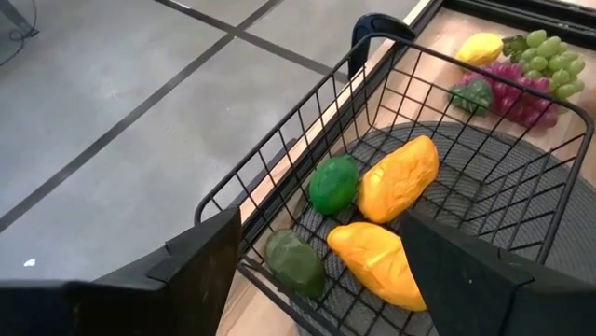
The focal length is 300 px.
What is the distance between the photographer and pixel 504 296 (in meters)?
0.061

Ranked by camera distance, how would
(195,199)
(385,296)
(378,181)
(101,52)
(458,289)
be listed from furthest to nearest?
(101,52) → (195,199) → (378,181) → (385,296) → (458,289)

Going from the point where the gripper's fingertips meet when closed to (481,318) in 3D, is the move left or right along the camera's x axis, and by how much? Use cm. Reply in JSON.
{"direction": "right", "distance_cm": 3.1}

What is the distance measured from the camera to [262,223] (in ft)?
1.148

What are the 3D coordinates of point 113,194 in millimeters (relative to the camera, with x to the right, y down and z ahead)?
(-885, 113, 1419)

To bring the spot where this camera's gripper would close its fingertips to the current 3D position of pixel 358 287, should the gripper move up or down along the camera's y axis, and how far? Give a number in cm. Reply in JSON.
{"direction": "down", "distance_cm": 10.2}

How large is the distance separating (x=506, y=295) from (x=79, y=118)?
6.933ft

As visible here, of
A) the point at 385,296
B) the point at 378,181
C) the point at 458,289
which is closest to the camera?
the point at 458,289

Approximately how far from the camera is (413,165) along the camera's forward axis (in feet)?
1.030

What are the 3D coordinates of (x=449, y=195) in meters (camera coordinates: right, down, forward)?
(0.178, 0.029, 0.358)

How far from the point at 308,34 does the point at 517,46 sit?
164.8cm

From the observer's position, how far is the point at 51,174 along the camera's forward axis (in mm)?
1508

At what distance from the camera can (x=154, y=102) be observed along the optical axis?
1716mm

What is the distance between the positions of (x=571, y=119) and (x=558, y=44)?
0.101 m

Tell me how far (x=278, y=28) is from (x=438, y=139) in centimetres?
183.4

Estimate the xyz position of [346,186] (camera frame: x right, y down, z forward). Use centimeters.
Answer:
(5.0, 1.7, 32.5)

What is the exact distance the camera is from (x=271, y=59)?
181.8 centimetres

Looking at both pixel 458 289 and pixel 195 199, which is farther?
pixel 195 199

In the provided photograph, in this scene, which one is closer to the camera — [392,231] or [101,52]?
[392,231]

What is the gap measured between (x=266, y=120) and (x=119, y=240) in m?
0.873

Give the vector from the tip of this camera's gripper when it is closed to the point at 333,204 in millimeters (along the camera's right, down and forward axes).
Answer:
(27, 18, 220)

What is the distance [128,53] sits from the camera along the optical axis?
1.964 metres

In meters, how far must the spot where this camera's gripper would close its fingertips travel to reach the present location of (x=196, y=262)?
0.053

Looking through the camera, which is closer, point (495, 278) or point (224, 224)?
point (495, 278)

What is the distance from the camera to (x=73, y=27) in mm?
2166

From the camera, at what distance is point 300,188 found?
1.229ft

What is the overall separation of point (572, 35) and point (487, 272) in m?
0.602
